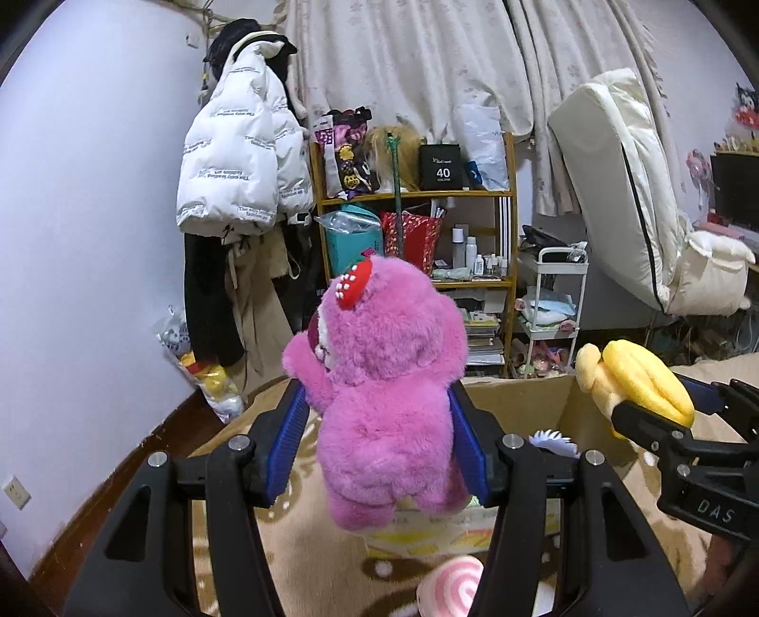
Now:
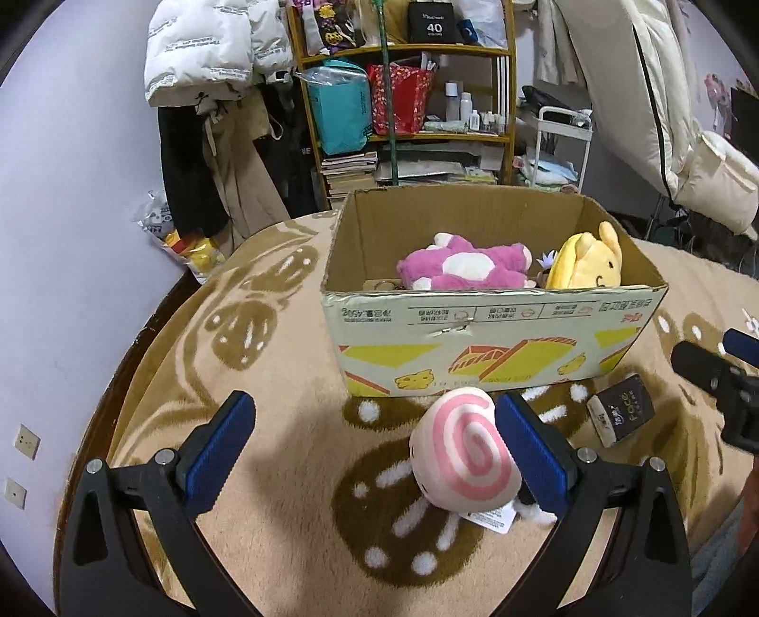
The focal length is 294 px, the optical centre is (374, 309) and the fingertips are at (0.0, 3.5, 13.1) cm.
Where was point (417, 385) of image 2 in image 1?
[424, 552]
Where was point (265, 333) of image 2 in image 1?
[291, 495]
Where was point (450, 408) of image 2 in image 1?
[450, 571]
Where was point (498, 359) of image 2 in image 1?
[488, 534]
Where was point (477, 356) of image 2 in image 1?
[472, 535]
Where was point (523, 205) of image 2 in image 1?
[519, 393]
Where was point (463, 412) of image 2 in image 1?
[460, 574]
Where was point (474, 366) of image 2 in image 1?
[470, 540]
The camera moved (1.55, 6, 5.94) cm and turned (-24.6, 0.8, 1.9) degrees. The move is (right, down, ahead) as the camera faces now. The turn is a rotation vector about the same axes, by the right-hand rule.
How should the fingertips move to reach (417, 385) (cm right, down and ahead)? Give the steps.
In image 1: (424, 552)
Lens distortion: too large to triangulate
Estimated depth ≈ 20.1 cm
Right of the camera = (x - centre x) × depth / focal length = (417 - 374) × 20.1 / 294 = 2.9 cm
Down from the camera = (y - centre y) × depth / focal length = (385 - 309) × 20.1 / 294 = 5.2 cm
Offset = (right, down, depth) - fingertips = (2.9, 5.2, 20.1) - (0.0, 3.5, 13.1) = (2.9, 1.7, 7.0) cm
Between the fingers? no
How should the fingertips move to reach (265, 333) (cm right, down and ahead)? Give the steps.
In image 1: (291, 495)
Lens distortion: too large to triangulate
Estimated depth ≈ 29.2 cm
Right of the camera ≈ -11.3 cm
Down from the camera ≈ 2.5 cm
Offset = (right, down, depth) - fingertips = (-11.3, 2.5, 29.2) - (0.0, 3.5, 13.1) = (-11.3, -1.0, 16.1) cm
Between the fingers? no
